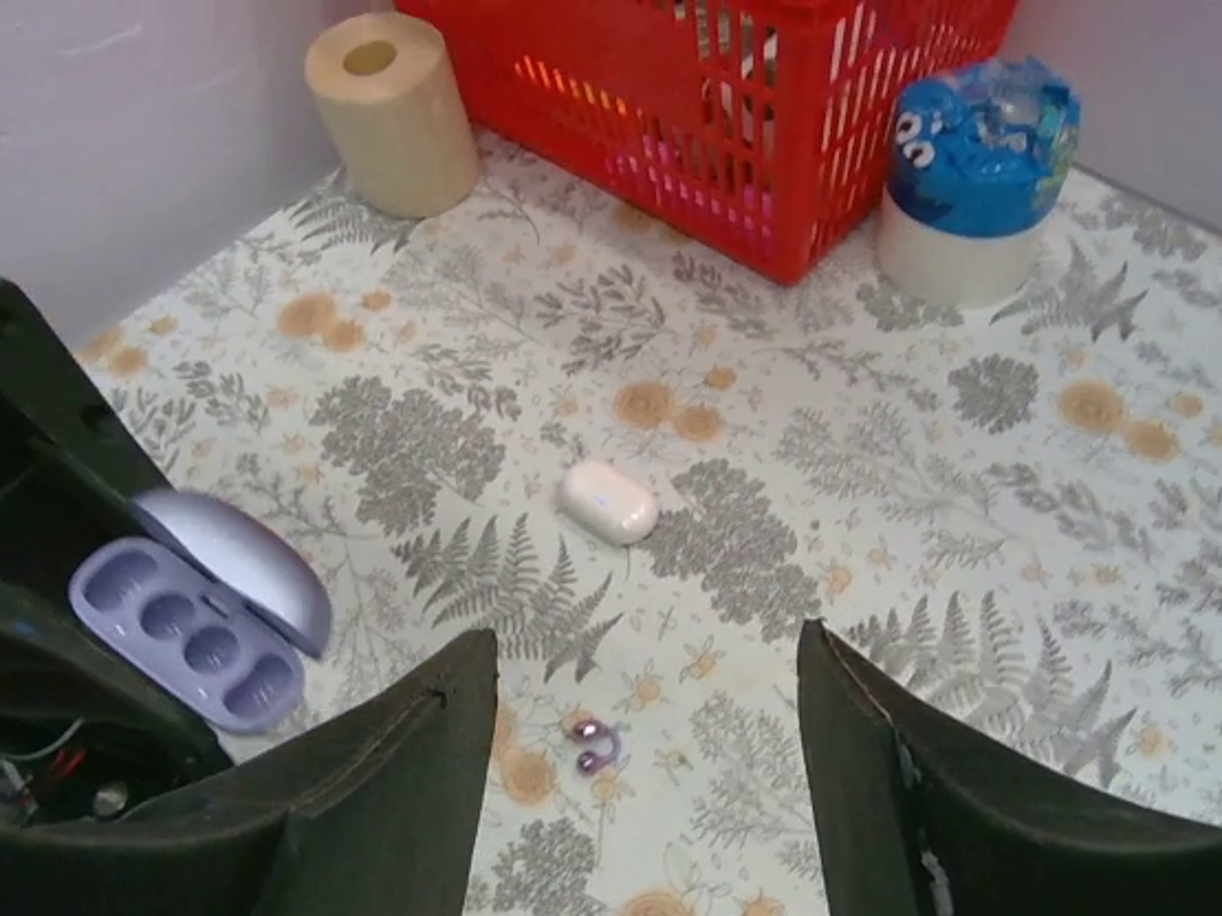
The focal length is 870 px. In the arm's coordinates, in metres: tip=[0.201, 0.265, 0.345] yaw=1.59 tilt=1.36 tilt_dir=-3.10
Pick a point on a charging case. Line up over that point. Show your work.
Charging case: at (205, 604)
Going straight down, the gripper lands at: (726, 881)
Error right in the image ≈ -0.124 m
Error up in the image ≈ 0.038 m
Image right, in the arm's axes = (cos(yaw), sin(yaw)) = (cos(1.59), sin(1.59)) = (-0.019, 1.000)
Image up, in the arm's axes = (-sin(yaw), cos(yaw)) = (-1.000, -0.019)
Move = error right × image right + error up × image up = -0.124 × (-0.019, 1.000) + 0.038 × (-1.000, -0.019) = (-0.036, -0.125) m
Goal = tip + move = (0.201, 0.265) + (-0.036, -0.125) = (0.165, 0.140) m
Distance to move = √((-0.036)² + (-0.125)²) = 0.130 m
Lined up before the move (within 0.02 m)? 0.130 ≥ 0.02, so no
